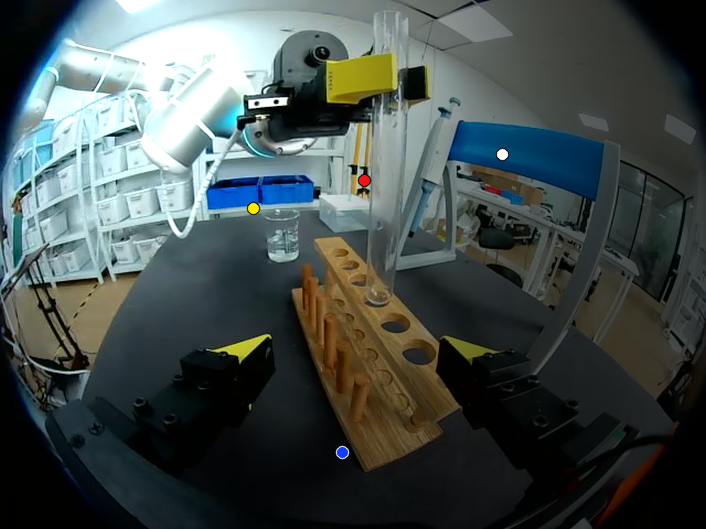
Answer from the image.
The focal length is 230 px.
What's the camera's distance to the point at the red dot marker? Somewhere near 79.7 in.
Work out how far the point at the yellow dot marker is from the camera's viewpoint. Approximately 63.2 in.
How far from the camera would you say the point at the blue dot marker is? Roughly 5.2 in from the viewpoint.
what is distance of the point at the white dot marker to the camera I'd estimate 8.9 in.
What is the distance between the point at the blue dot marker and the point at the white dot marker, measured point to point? Roughly 13.7 in.
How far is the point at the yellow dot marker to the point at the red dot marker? It's about 39.5 in.
